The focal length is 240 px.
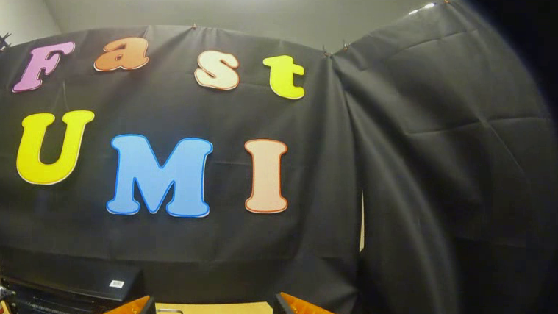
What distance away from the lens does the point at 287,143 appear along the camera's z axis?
2.865 ft

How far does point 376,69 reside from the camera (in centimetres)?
95.8

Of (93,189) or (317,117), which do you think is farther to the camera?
(317,117)

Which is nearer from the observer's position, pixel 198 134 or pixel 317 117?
pixel 198 134

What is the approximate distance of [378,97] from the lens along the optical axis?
0.923 m

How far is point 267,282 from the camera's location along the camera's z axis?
689 mm

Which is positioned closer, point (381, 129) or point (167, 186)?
point (167, 186)

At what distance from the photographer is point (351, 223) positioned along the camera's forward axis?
85.8 centimetres

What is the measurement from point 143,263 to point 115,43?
1.009 meters

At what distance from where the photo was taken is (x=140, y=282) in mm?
424

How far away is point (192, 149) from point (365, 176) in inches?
25.86

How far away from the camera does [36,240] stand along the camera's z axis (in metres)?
0.410

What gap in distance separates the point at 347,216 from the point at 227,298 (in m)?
0.550

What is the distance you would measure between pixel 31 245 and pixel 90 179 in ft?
1.212

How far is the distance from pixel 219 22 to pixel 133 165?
947mm

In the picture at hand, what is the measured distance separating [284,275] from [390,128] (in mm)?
737

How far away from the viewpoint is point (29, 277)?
0.678 feet

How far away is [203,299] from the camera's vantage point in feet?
1.923

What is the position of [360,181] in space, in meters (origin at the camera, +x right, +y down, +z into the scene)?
(0.339, 0.096, 0.924)

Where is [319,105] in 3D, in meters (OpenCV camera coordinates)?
(0.185, -0.256, 1.004)

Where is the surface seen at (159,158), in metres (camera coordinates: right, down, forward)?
(-0.369, -0.004, 0.668)
